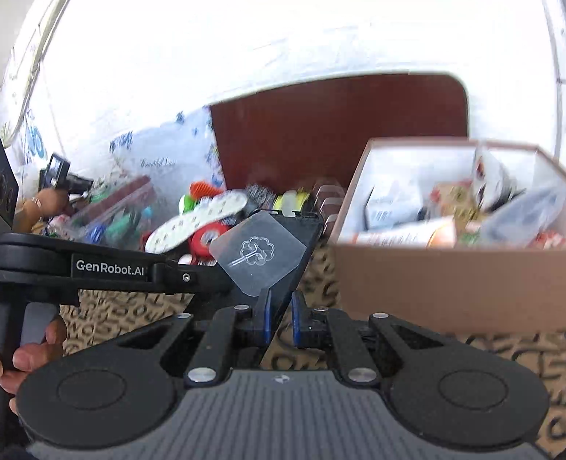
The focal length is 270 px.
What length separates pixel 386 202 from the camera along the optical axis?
1.089 ft

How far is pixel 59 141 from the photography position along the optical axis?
933 millimetres

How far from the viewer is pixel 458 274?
0.173m

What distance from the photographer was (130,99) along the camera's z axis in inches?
24.66

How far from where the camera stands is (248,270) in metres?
0.165

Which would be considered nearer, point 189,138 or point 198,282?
point 198,282

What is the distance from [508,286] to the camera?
0.519 ft

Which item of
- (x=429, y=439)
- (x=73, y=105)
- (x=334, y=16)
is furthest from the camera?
(x=73, y=105)

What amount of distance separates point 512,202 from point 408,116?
21.7 centimetres

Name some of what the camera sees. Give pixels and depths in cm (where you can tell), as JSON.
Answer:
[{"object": "open box", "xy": [446, 281], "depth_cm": 18.2}, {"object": "clear hook sticker", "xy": [258, 254]}]

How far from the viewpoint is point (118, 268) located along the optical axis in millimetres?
156

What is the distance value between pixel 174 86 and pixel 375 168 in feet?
1.642

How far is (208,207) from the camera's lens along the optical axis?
0.526 meters

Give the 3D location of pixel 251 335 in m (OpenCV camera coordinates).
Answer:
(-0.011, 0.036, 0.087)

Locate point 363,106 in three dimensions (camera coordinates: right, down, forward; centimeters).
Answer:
(12.7, -19.6, 38.6)

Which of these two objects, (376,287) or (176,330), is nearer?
(176,330)

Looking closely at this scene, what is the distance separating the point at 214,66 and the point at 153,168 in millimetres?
346

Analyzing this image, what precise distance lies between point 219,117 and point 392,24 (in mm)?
379
